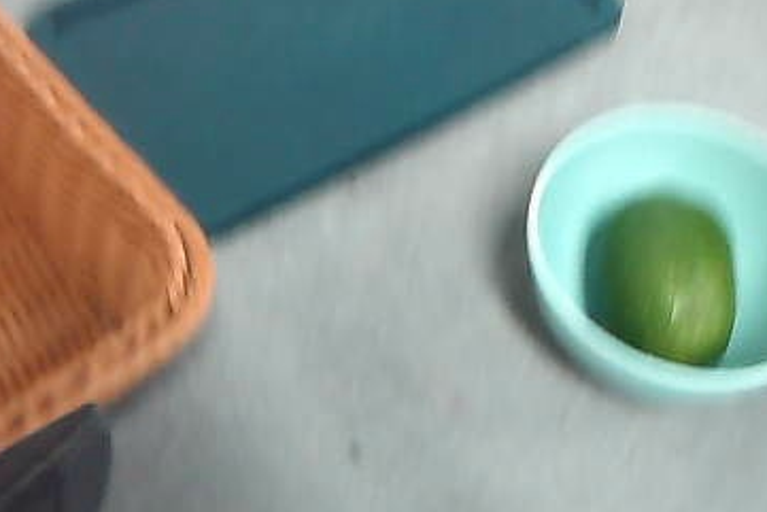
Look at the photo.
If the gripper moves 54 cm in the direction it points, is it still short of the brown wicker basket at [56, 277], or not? no
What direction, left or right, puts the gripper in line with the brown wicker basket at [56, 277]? left
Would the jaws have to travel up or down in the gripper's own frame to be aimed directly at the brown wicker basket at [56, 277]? down
